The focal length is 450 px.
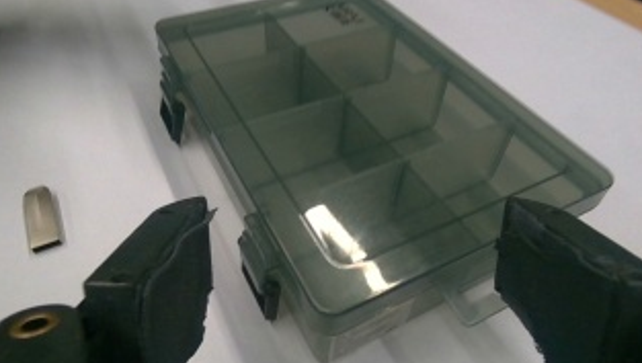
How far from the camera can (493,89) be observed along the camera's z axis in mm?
219

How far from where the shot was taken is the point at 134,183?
0.22 metres

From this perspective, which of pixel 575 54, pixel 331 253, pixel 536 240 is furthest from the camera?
pixel 575 54

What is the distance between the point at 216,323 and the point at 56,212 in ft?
0.33

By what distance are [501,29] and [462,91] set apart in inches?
6.11

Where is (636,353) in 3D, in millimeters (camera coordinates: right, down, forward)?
(49, 27, 69)

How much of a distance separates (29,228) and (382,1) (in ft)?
0.74

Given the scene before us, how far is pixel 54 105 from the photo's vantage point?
26.1 cm

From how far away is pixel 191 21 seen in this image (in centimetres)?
24.7

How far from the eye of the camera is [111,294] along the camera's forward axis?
0.06m

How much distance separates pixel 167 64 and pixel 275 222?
0.12m

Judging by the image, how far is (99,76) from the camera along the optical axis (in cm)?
28.3

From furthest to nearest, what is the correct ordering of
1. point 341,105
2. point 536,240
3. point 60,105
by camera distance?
point 60,105, point 341,105, point 536,240

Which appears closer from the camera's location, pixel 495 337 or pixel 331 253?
pixel 331 253

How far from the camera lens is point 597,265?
0.237 ft

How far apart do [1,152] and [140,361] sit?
8.87 inches

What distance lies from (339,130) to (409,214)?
7.6 centimetres

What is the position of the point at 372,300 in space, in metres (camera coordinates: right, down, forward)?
(0.016, 0.037, 0.137)

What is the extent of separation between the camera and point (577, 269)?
7.6 centimetres

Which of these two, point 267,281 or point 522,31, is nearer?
point 267,281

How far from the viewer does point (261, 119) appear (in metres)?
0.20

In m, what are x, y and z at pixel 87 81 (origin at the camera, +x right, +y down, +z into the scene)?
(-0.147, -0.063, 0.280)

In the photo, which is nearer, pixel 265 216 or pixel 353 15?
pixel 265 216
